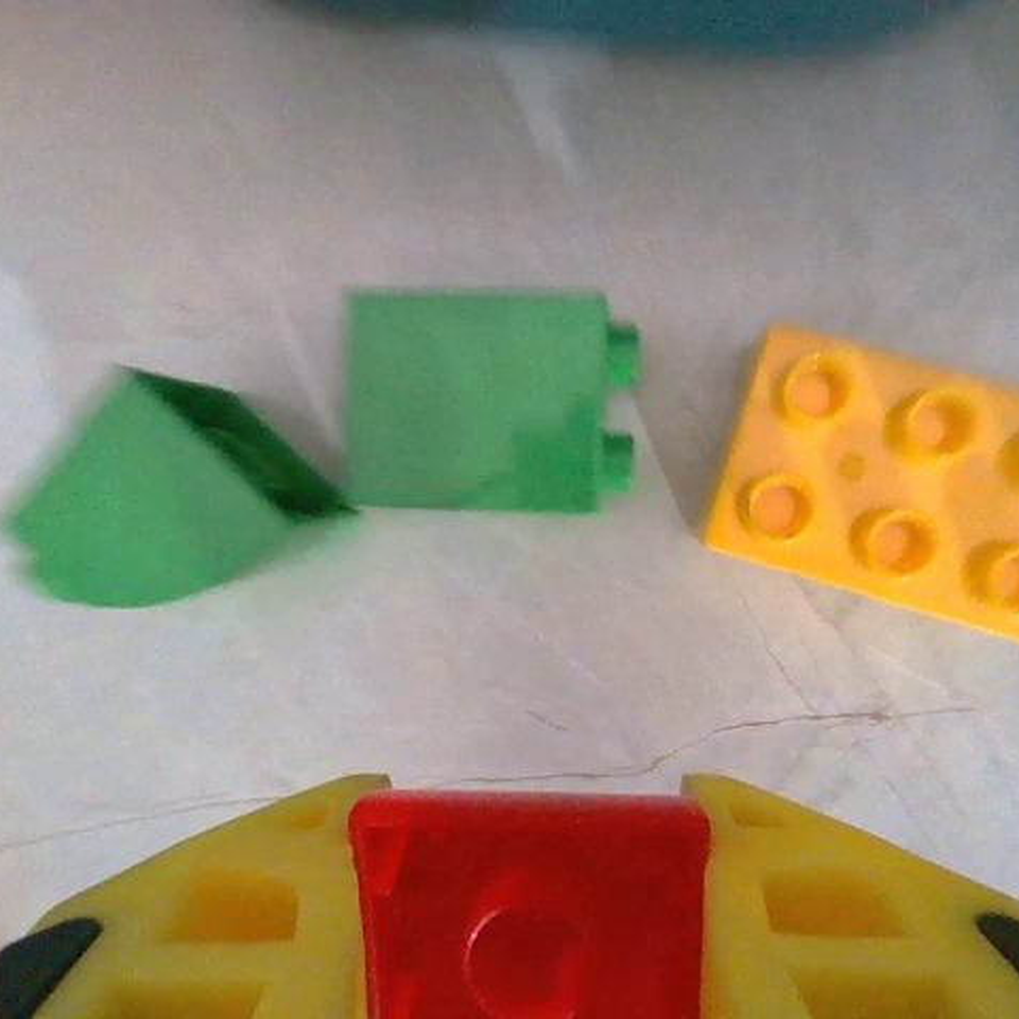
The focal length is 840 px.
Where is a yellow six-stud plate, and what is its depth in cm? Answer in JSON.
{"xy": [918, 482], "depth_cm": 10.9}
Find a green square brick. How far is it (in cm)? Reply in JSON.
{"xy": [480, 400], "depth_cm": 11.9}
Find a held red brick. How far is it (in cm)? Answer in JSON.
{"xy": [529, 901], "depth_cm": 5.9}
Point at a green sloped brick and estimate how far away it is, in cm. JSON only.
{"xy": [147, 493], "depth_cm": 10.9}
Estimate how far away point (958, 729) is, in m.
0.13
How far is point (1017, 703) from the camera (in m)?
0.13
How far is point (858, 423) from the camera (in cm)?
11.0
